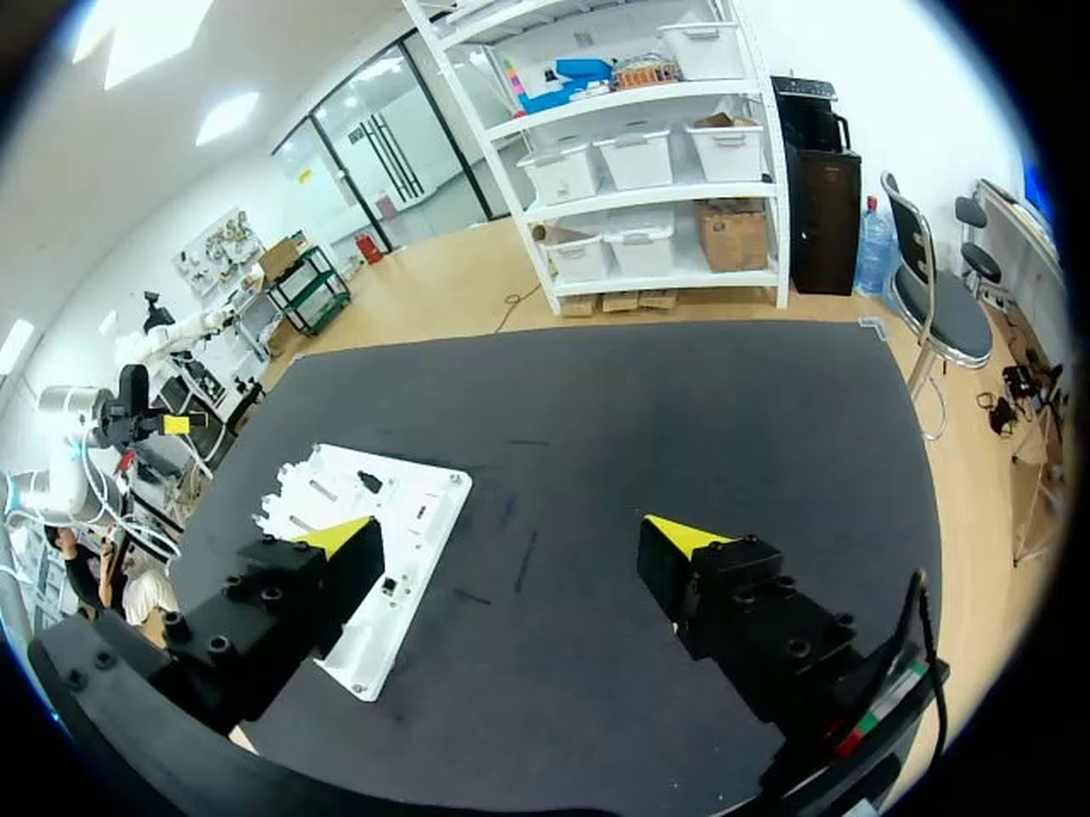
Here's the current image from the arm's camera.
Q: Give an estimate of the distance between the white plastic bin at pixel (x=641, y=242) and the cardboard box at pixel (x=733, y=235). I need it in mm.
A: around 389 millimeters
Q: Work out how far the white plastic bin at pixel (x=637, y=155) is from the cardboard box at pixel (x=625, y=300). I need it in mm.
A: around 665 millimeters
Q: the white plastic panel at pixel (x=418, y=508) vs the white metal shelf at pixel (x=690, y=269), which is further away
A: the white metal shelf
